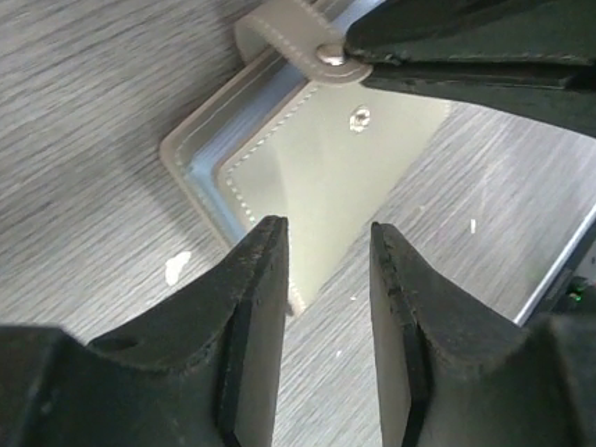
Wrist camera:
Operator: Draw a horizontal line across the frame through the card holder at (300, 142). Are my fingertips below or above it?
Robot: below
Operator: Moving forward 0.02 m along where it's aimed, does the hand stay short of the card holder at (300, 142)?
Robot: yes
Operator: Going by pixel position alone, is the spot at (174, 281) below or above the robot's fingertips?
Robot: below
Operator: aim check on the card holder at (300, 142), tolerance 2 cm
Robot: yes
